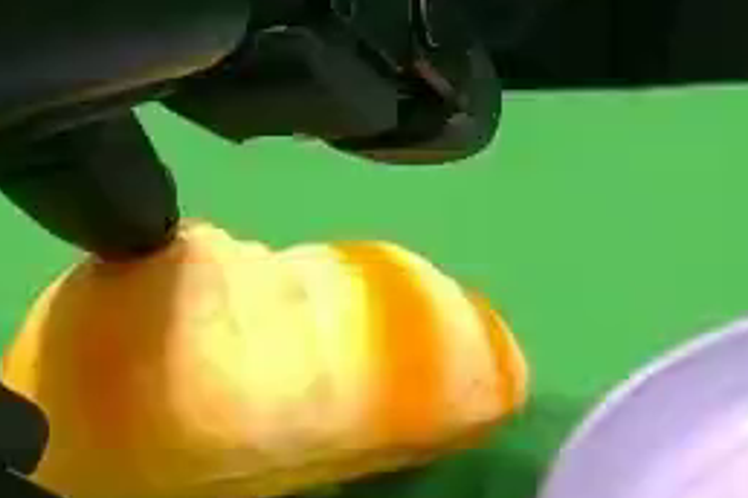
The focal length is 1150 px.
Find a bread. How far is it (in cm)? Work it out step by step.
Location: (215, 372)
Opposite edges: (238, 243), (288, 492)
Apparent size = sqrt((288 - 238)^2 + (492 - 243)^2) = 254 px
Real size: about 4.3 cm
Distance from the camera = focal length * real size / apparent size = 1150 * 4.3 / 254 = 19.5 cm
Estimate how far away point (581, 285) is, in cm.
31.1
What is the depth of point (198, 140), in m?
0.46
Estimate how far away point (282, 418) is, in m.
0.19
